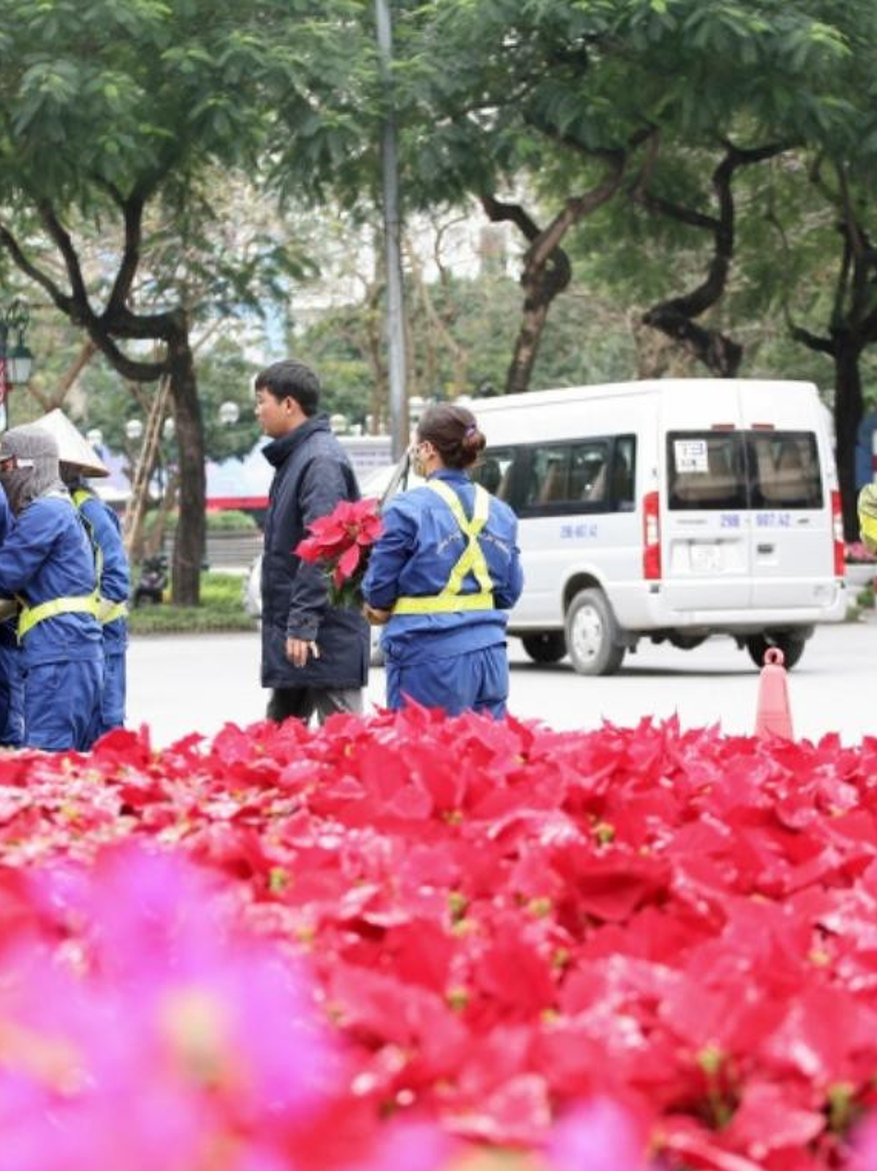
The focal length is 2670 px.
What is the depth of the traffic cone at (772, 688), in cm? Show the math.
Endpoints: (774, 647), (774, 738)
Real span ≈ 28.9 cm
Apparent span = 738 − 647 = 91 px
Depth = focal length × real span ÷ apparent span = 2670 × 28.9 ÷ 91 = 847.9 cm
